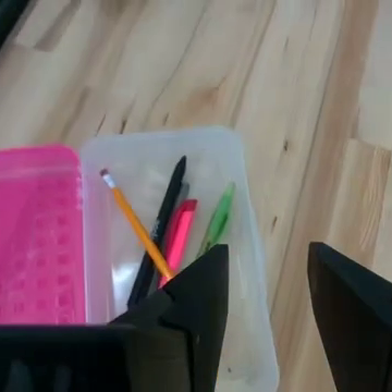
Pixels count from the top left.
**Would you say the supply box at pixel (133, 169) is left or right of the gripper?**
left

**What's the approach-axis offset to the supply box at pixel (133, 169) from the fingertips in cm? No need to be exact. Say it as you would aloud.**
twenty-one centimetres

